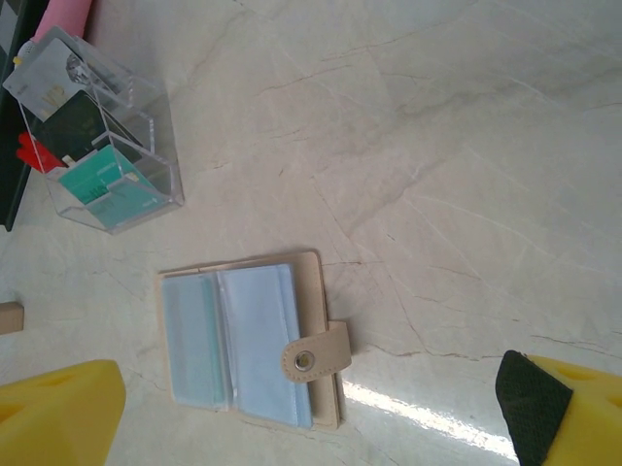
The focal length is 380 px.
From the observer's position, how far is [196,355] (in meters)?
0.274

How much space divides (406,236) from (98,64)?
242 millimetres

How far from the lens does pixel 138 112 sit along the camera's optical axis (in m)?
0.293

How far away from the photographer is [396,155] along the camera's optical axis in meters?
0.198

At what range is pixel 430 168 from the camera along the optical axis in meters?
0.188

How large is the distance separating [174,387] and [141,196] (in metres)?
0.148

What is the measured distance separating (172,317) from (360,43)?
0.230 meters

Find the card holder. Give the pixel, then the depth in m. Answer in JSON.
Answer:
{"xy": [258, 340], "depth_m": 0.238}

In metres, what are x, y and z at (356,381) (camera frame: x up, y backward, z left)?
(-0.083, -0.214, -0.028)

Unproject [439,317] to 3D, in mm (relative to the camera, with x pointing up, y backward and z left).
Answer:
(-41, -187, -66)

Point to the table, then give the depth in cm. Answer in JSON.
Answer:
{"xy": [466, 146], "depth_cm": 17.9}

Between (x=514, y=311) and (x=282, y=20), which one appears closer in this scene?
(x=514, y=311)

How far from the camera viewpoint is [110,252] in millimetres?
353

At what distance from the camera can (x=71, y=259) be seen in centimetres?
39.6

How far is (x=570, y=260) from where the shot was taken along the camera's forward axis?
15.7cm

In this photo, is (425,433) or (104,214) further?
(104,214)

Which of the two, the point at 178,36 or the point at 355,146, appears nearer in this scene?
the point at 355,146

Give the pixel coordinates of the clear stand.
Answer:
(160, 146)

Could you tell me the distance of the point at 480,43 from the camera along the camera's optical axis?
0.174 meters

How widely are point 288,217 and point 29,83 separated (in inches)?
9.07
